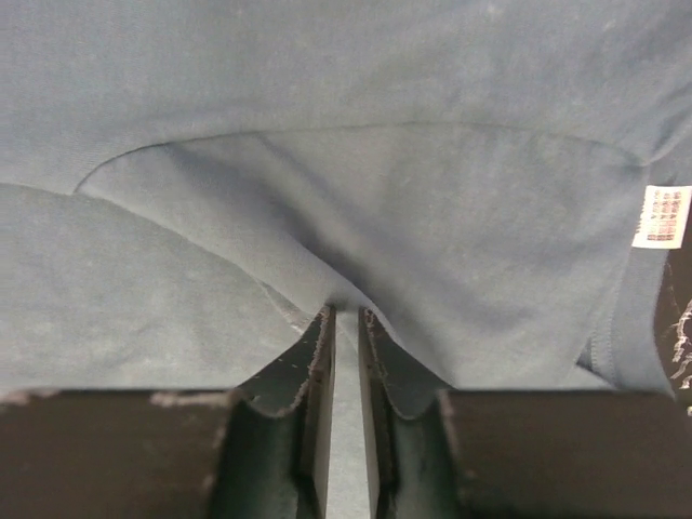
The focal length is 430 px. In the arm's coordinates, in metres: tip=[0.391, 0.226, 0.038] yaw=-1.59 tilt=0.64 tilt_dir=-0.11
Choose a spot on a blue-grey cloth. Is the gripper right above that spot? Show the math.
Blue-grey cloth: pixel (224, 167)
Spot straight below the gripper: (343, 306)
Error right in the image: about -0.043 m
Error up in the image: about 0.052 m
Image right, in the arm's axes = (cos(yaw), sin(yaw)) = (cos(-1.59), sin(-1.59)) = (-0.019, -1.000)
Image up, in the arm's axes = (-sin(yaw), cos(yaw)) = (1.000, -0.019)
Move = error right * image right + error up * image up = -0.043 * (-0.019, -1.000) + 0.052 * (1.000, -0.019) = (0.053, 0.042) m
Target = tip + move = (0.391, 0.226) + (0.053, 0.042) = (0.444, 0.268) m
Length of the move = sqrt(0.053^2 + 0.042^2) = 0.068 m
Lined up (within 0.02 m)? 0.068 >= 0.02, so no
